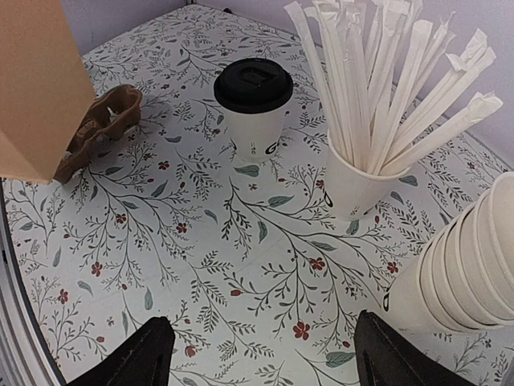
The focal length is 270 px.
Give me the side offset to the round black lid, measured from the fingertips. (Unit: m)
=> left 0.005
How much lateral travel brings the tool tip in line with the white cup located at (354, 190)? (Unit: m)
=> right 0.090
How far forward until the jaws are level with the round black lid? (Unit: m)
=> 0.230
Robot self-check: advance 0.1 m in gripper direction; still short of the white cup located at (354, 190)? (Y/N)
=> Y.
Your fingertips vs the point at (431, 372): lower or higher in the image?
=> Higher.
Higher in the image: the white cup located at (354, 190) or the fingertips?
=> The white cup located at (354, 190).
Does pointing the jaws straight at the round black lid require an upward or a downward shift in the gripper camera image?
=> up
